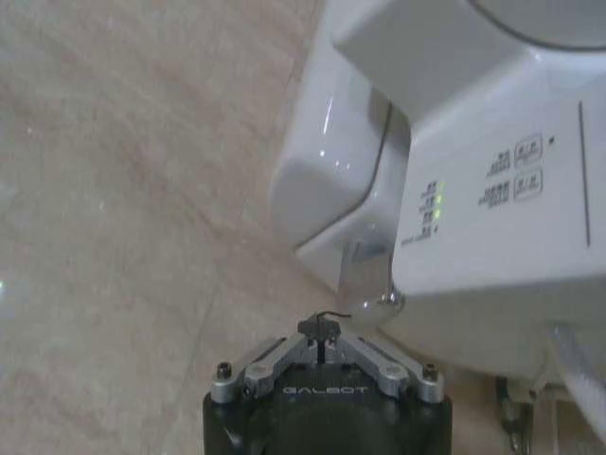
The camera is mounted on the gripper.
**Give me the range from the camera to the spot at [307, 369]. Roughly is fine.**
Roughly 13 cm from the viewpoint.

**The spot at [253, 384] is how far from the spot at [392, 388]? Roughly is fine.**
I get 5 cm.

**Could you tell me how far apart the spot at [377, 376] and the spot at [420, 407] really are? Roughly is fine.**
About 2 cm.

**What's the camera depth reading for the spot at [425, 394]? Roughly is fine.**
12 cm.

**How far into the scene is the spot at [253, 384], counting from the camera? Roughly is fine.**
Estimated at 12 cm.

**how far away is the spot at [425, 394] from the spot at [307, 369]
Roughly is fine.**
Roughly 5 cm in a straight line.

**Let me know the depth of the spot at [377, 376]. Roughly is fine.**
That's 13 cm.

**What distance is the spot at [404, 401] from the camera at? Roughly is fine.**
Estimated at 12 cm.

